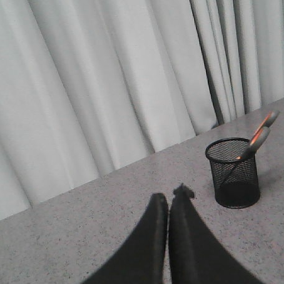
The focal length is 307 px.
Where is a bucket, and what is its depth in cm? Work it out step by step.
Location: (234, 173)
Opposite edges: (226, 138), (241, 208)
Apparent size = √((241 - 226)² + (208 - 138)²) = 72 px
Actual size ≈ 12.3 cm
Distance = focal length × actual size / apparent size = 307 × 12.3 / 72 = 52.4 cm
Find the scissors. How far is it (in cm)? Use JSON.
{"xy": [261, 134], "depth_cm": 48.5}
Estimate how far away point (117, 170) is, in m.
0.750
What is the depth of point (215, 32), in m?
0.814
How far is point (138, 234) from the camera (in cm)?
8.2
